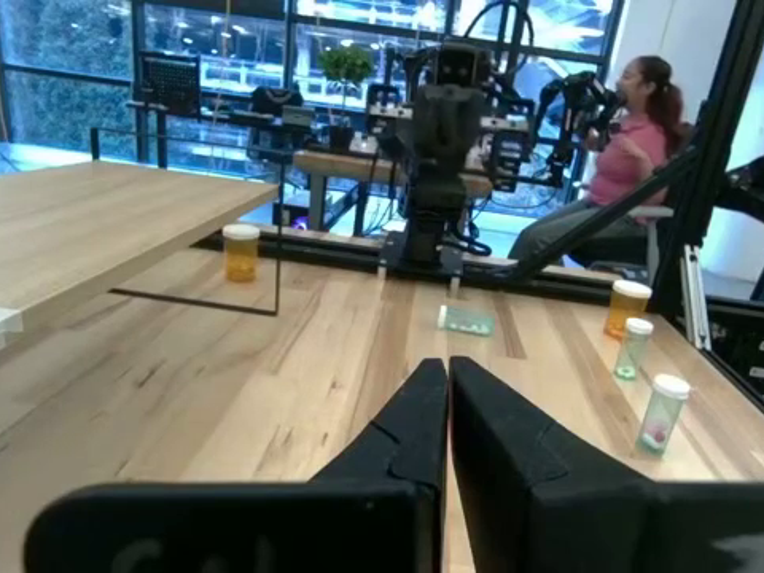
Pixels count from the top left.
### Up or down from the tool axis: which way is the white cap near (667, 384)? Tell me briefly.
Shift down.

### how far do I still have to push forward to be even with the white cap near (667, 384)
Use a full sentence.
The gripper's remaining advance to be level with the white cap near (667, 384) is 263mm.

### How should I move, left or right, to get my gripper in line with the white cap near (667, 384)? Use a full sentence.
To bring the tool in line with the white cap near (667, 384), nudge it right.

